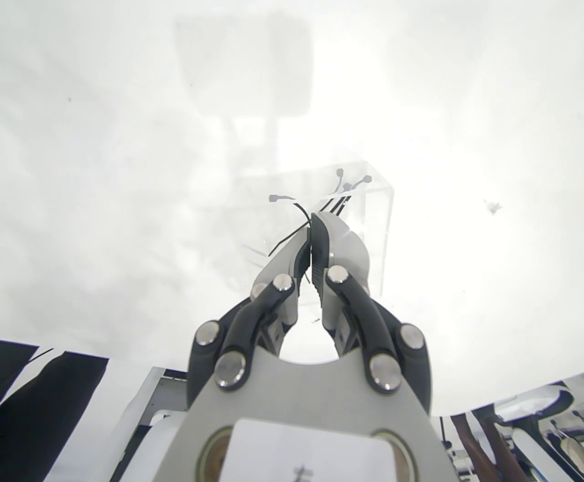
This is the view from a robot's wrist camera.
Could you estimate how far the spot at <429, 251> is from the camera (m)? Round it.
0.19

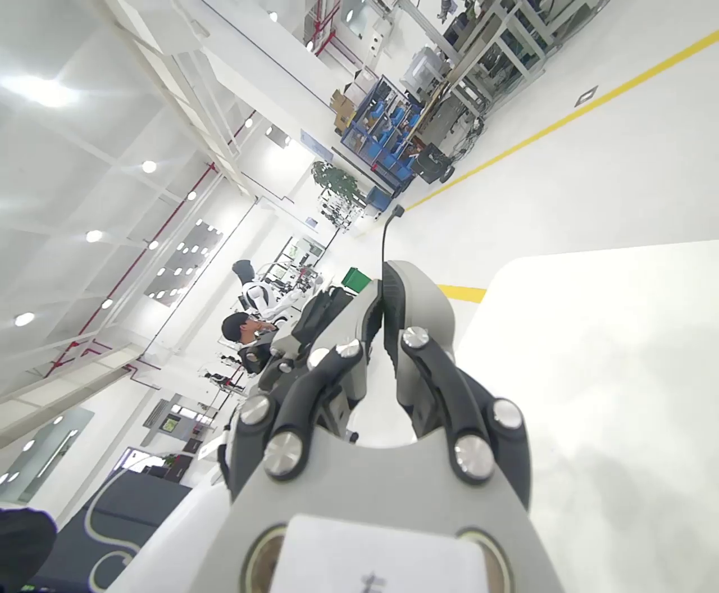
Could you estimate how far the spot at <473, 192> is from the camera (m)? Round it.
2.49

